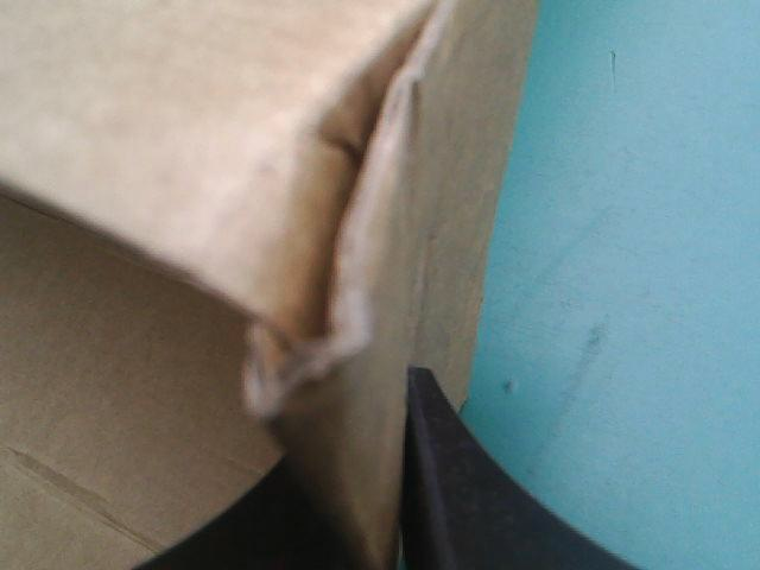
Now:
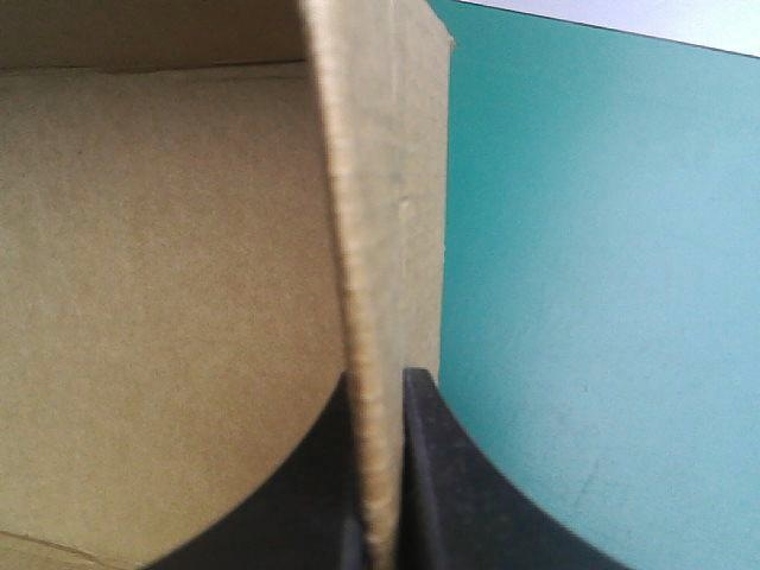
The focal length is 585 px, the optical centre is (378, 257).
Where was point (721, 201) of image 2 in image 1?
out of view
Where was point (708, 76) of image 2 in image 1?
out of view
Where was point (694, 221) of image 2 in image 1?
out of view
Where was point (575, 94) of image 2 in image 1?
out of view
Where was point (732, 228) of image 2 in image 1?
out of view
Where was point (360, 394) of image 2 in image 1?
moved
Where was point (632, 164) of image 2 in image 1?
out of view
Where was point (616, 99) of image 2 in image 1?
out of view
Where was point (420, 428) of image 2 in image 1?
on the gripper
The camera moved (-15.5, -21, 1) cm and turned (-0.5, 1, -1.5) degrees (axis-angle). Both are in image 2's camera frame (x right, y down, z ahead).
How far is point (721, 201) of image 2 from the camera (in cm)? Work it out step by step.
Same point in image 1: out of view, so can't triangulate
Depth by eye ≈ 34.4 cm
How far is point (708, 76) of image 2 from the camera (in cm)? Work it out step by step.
Same point in image 1: out of view, so can't triangulate
Depth by eye ≈ 37.5 cm
